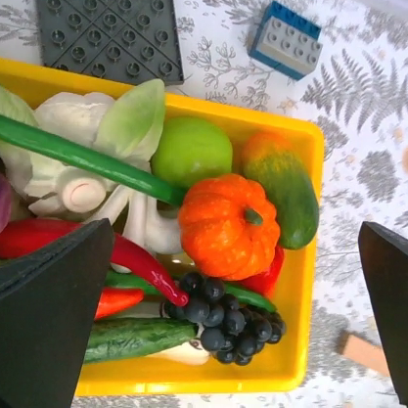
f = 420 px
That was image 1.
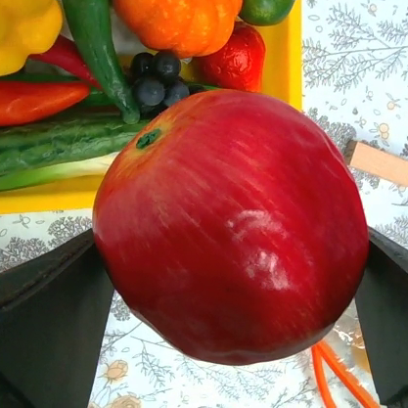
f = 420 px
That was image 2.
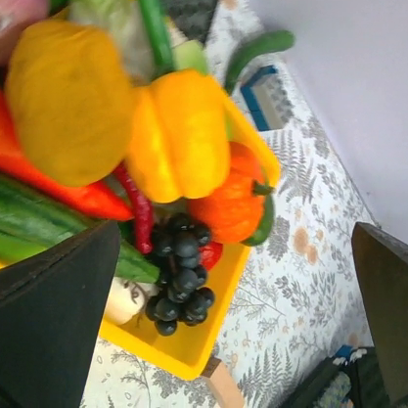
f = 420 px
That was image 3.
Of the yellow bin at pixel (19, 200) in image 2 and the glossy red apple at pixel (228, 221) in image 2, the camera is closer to the glossy red apple.
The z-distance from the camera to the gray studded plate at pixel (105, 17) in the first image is 396 millimeters.
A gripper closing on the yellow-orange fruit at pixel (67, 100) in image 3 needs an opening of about 63 millimeters.
